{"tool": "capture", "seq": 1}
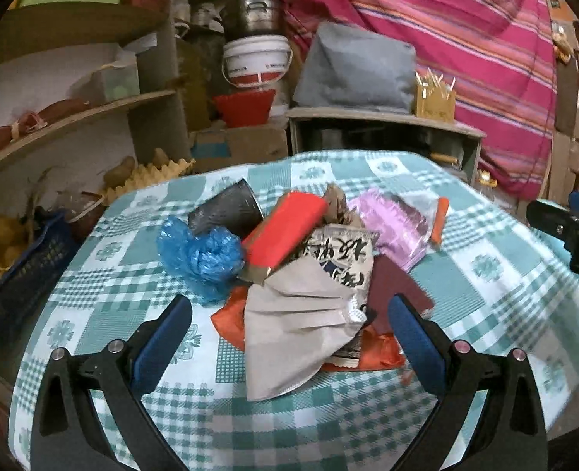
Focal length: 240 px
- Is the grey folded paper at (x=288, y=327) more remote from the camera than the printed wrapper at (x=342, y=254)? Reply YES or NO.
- NO
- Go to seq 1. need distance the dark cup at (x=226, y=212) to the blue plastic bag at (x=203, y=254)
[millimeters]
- 71 mm
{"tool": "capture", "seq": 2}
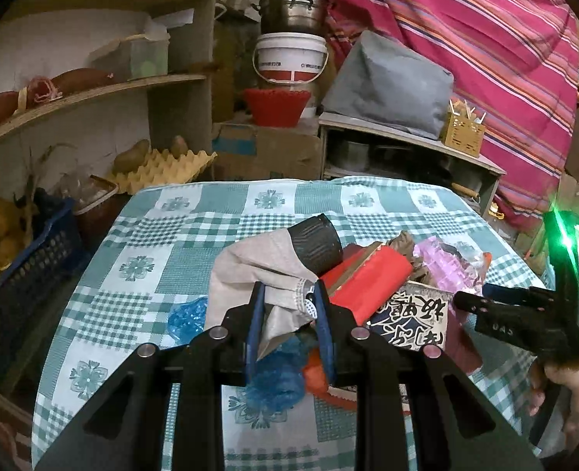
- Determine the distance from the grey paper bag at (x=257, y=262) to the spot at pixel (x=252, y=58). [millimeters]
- 1026 mm
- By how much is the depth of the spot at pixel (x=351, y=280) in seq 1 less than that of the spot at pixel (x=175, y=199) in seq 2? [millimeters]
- 203 mm
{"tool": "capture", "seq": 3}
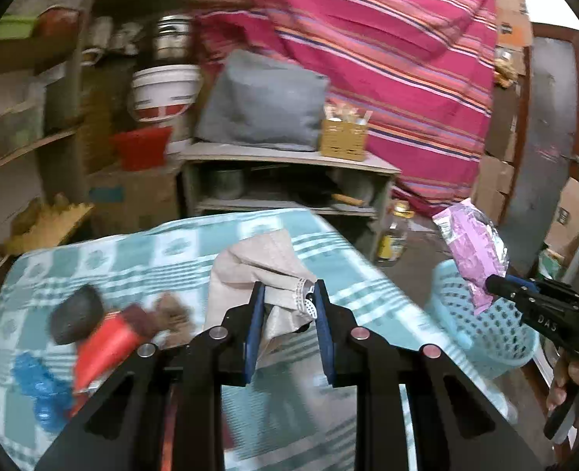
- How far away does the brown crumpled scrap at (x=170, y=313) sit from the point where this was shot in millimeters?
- 224 mm
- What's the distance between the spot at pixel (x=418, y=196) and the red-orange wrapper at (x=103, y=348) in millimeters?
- 1503 mm
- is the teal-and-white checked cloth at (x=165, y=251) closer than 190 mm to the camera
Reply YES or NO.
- NO
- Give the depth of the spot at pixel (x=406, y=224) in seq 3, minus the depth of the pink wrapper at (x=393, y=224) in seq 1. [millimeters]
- 907 mm
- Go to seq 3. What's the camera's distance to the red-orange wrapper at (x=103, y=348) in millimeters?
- 151 mm
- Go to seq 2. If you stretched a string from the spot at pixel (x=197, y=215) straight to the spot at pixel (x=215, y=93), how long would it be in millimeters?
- 593 mm
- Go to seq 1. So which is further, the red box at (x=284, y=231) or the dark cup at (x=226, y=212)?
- the dark cup
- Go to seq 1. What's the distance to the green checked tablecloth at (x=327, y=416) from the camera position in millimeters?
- 116 mm
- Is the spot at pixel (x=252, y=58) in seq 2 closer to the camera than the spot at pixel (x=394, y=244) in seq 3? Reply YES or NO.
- YES
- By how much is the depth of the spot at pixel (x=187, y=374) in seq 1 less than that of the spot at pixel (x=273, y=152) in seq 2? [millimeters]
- 549 mm
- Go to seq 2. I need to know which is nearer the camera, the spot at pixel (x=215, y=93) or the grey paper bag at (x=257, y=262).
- the grey paper bag at (x=257, y=262)
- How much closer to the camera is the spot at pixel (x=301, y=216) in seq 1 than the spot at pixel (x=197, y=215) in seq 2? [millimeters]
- 129 mm
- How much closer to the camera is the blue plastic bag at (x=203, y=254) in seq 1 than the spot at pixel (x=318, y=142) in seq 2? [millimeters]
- 468 mm
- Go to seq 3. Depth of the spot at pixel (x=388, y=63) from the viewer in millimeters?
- 875 mm
